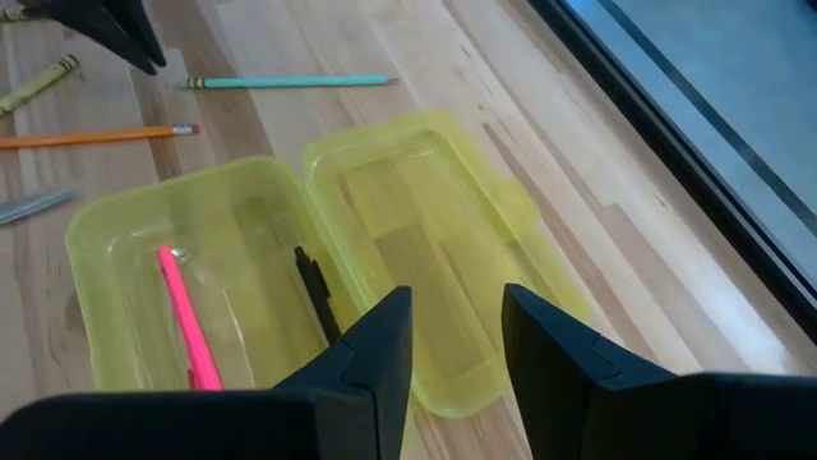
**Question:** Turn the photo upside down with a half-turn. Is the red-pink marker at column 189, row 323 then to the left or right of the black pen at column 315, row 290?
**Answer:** Right

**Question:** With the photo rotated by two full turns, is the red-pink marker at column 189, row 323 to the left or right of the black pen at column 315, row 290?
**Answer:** Left

